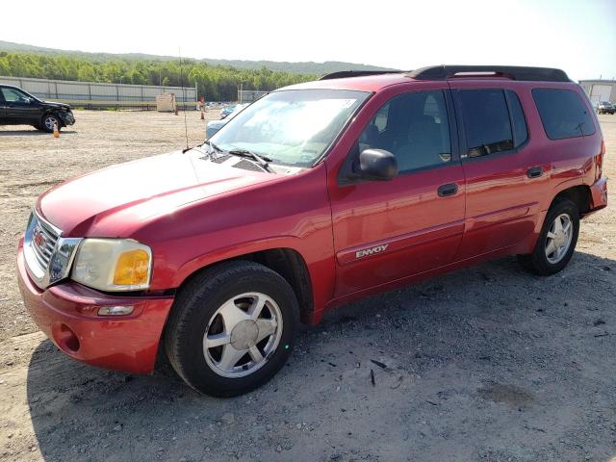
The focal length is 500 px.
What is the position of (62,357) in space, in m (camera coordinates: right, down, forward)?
(-1.60, 0.82, 3.27)

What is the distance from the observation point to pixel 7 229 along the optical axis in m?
5.79

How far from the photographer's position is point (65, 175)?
30.9 ft

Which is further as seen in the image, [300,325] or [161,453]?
[300,325]

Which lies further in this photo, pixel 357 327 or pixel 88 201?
pixel 357 327

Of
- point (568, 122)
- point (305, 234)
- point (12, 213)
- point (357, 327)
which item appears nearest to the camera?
point (305, 234)

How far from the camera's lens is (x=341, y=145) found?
315cm

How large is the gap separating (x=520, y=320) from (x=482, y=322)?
32cm

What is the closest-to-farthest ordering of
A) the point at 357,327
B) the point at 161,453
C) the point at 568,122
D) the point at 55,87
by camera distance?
the point at 161,453, the point at 357,327, the point at 568,122, the point at 55,87

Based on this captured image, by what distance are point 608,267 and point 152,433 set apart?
15.4 feet

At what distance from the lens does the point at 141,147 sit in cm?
1466

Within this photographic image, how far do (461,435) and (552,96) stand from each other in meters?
3.35

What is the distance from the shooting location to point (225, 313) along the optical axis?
9.14ft

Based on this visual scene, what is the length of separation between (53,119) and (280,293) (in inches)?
725

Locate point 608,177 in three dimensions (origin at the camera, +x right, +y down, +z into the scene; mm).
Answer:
(6417, -1140, 10703)

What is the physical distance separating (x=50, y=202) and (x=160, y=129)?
20771mm

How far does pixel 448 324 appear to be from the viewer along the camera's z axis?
3855 millimetres

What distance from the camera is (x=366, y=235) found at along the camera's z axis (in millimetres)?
3236

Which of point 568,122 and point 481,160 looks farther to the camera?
point 568,122

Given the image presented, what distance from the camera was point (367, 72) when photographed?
4414 millimetres

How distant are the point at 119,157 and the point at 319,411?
10.9 metres

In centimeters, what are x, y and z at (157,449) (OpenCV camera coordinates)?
(-75, 109, 250)

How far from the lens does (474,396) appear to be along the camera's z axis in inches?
117
